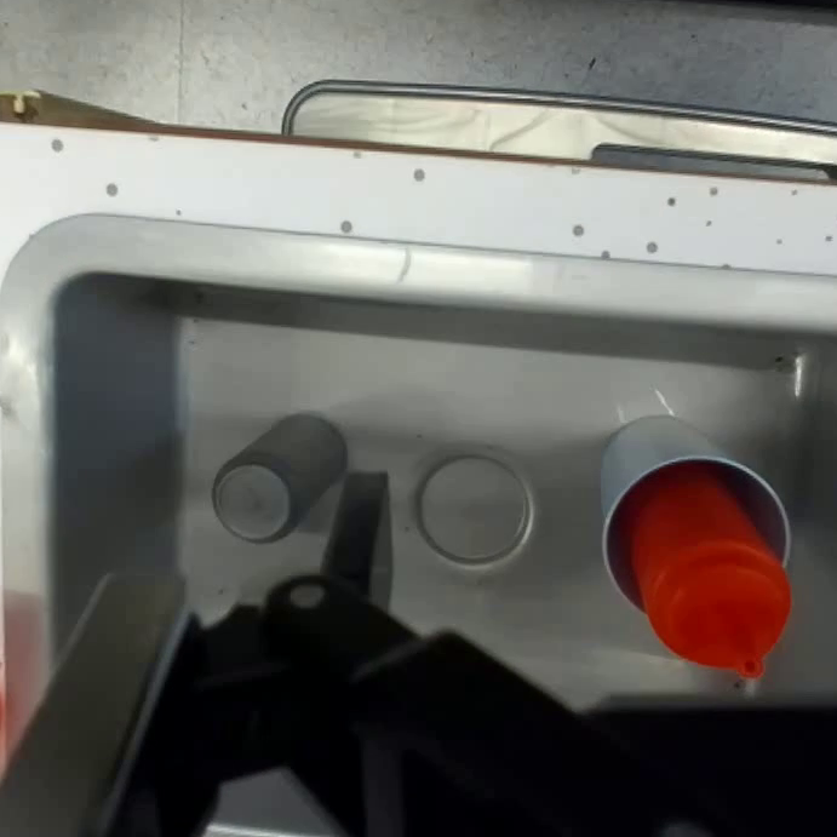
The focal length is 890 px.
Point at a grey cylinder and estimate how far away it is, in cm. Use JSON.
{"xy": [282, 471], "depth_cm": 25.7}
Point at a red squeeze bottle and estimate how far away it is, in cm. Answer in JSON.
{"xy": [707, 568], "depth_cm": 20.9}
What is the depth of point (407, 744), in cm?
8.9
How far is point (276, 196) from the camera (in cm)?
22.7
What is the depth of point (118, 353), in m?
0.269
